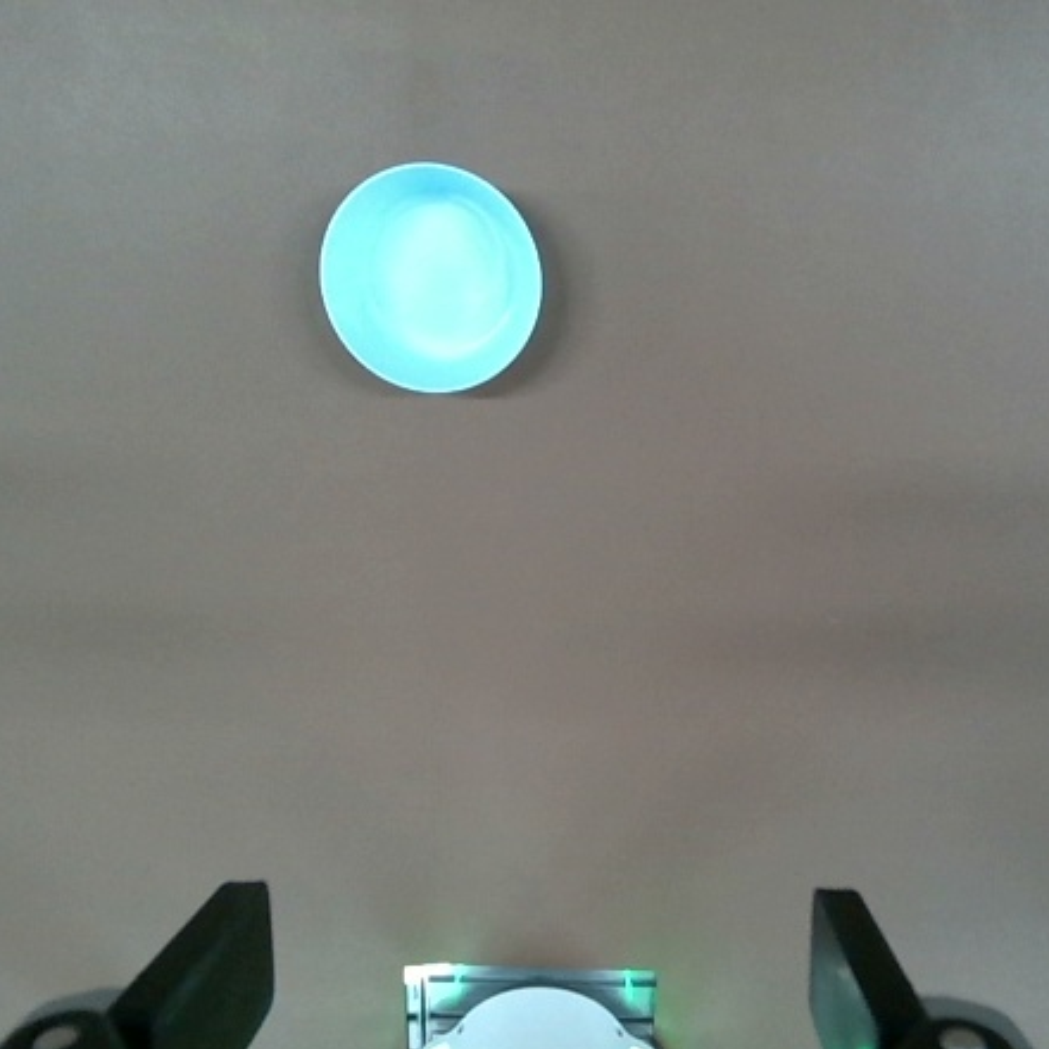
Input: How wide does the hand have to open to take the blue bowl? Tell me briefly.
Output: The breadth of the blue bowl is about 119 millimetres.
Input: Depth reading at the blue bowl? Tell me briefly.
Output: The range from the camera to the blue bowl is 532 millimetres.
